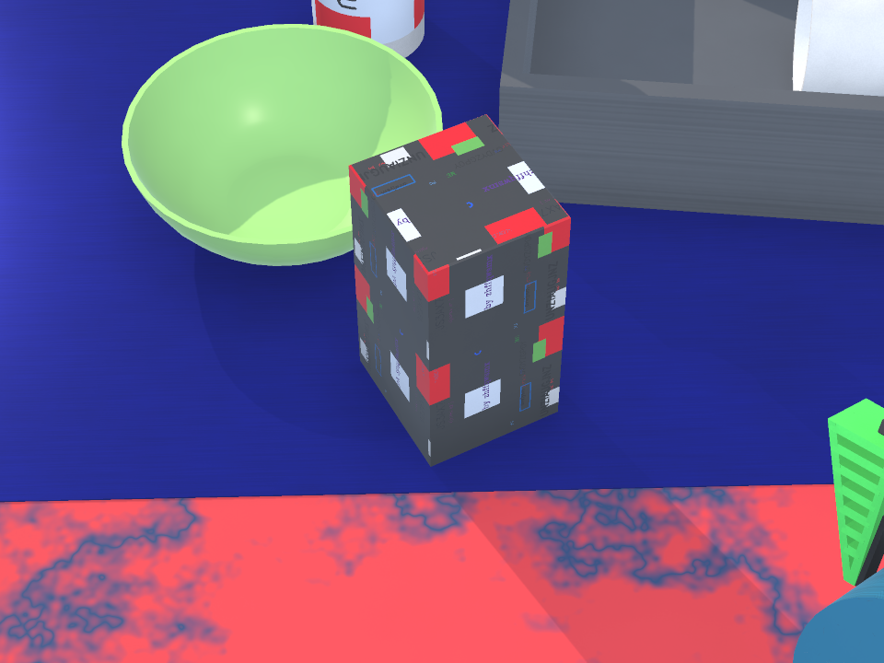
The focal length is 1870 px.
**Question:** dist the box at (459,286) to the bowl at (271,137)?
**Answer:** 24.4 centimeters.

**Question:** What distance is the bowl at (271,137) from the camera at?
**Answer:** 95.7 centimeters.

**Question:** Guess how far point (138,386) is from the lens.
**Answer:** 85.9 centimeters.

**Question:** Checking: how far is the box at (459,286) from my camera right now?
**Answer:** 74.7 centimeters.

**Question:** Need to know if point (304,483) is further from the camera than point (101,167).
**Answer:** No.

**Question:** In the actual world, point (514,175) is how far from point (304,483)?
**Answer:** 16.9 centimeters.

